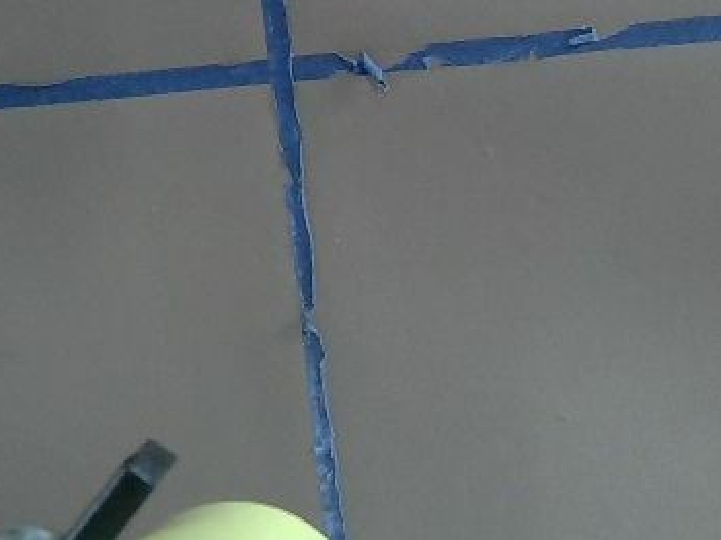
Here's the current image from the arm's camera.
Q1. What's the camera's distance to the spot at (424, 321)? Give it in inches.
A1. 16.3in

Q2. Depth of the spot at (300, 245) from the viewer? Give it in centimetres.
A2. 40.5cm

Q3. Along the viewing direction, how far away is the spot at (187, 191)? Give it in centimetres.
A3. 39.9cm

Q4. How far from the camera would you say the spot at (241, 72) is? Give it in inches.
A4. 15.0in

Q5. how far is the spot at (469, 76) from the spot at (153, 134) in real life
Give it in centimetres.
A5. 13.2cm

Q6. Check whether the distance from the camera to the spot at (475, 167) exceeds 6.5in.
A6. yep

